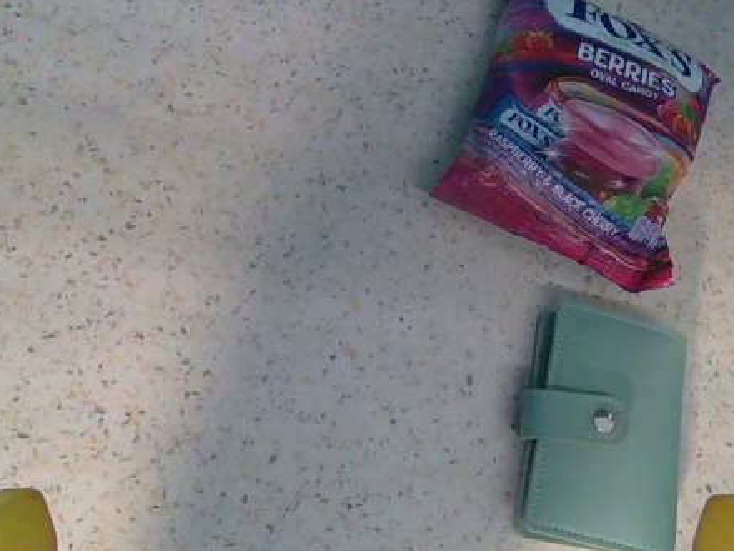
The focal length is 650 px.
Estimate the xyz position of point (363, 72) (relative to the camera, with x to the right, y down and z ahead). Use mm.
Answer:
(-2, -99, 319)

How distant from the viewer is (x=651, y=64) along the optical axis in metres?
0.326

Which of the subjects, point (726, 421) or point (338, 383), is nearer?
point (338, 383)

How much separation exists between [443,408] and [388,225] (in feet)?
0.286

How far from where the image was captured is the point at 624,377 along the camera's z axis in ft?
0.958

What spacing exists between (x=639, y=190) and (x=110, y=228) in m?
0.233

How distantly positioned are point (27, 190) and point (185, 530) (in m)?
0.150

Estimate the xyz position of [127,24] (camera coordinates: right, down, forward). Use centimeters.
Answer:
(-10.8, -11.3, 29.1)

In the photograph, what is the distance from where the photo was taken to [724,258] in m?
0.355

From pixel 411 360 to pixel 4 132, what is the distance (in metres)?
0.196

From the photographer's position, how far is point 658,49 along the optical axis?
33.6cm

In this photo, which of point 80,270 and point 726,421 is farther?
point 726,421

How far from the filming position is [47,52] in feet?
0.911

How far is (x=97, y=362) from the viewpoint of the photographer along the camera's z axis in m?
0.252

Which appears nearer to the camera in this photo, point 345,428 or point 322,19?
point 345,428

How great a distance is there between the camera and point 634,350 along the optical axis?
11.72 inches

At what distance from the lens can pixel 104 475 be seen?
9.55 inches

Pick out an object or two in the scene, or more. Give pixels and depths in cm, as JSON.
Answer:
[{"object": "holder", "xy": [603, 466], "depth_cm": 27.8}]
